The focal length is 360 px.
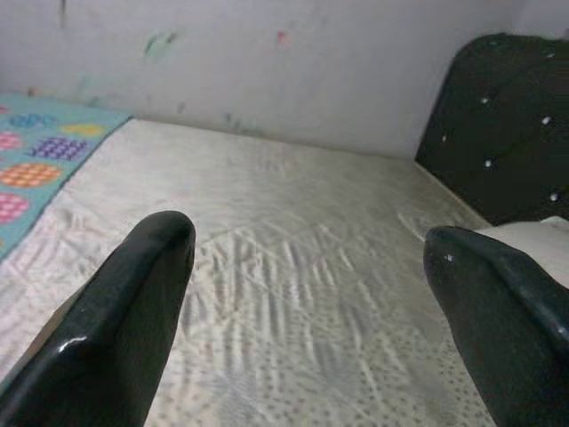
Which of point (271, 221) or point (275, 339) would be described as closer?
point (275, 339)

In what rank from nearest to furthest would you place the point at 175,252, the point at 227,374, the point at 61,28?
the point at 175,252
the point at 227,374
the point at 61,28

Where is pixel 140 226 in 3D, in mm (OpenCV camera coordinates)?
(-35, 3, 86)

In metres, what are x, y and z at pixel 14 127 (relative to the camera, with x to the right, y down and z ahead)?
(-0.802, -0.249, 1.056)

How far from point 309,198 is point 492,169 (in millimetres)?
632

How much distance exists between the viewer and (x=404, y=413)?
0.520 m

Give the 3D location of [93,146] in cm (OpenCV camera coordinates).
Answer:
(-58.0, -19.7, 107.2)

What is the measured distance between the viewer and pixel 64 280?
60.6cm

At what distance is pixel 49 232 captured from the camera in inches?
27.79

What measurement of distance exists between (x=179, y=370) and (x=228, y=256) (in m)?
0.281

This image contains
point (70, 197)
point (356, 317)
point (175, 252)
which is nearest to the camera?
point (175, 252)

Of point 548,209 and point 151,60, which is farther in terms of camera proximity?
point 151,60

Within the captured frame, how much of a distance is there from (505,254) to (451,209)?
4.160ft

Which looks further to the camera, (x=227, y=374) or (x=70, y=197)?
(x=70, y=197)

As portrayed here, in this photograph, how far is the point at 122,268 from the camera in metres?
0.070

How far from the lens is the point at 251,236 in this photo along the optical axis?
0.836m

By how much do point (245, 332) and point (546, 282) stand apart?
1.848 ft

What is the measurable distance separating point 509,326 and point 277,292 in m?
0.637

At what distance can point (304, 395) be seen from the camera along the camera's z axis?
0.510 metres

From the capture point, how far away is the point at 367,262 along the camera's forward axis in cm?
84.4

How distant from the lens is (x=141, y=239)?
79mm

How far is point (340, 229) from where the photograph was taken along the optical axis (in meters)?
0.957

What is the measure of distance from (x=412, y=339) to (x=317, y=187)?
60.8 centimetres
